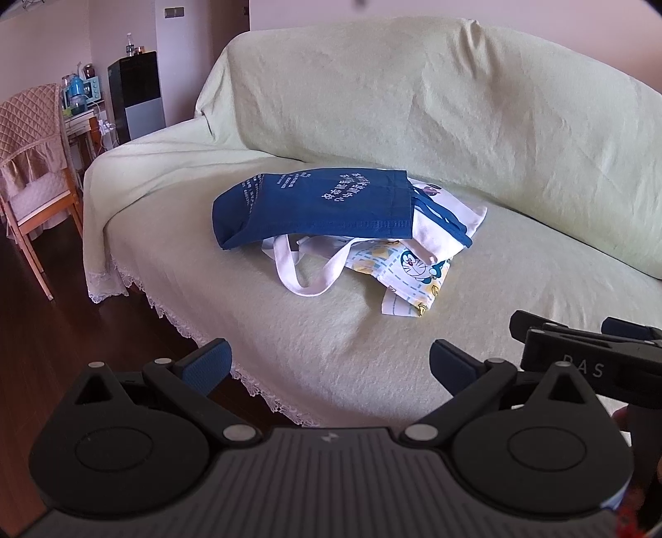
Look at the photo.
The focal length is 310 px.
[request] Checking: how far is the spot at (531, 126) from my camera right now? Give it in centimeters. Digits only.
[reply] 52.8
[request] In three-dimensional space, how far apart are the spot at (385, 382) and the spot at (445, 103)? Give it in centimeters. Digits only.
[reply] 63.4
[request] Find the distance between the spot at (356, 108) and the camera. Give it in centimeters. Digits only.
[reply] 73.3
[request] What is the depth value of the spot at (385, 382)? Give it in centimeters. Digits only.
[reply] 35.0
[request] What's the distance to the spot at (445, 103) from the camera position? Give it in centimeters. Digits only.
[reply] 62.4
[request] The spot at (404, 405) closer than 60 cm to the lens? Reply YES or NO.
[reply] YES
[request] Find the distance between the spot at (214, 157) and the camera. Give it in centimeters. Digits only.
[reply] 88.8
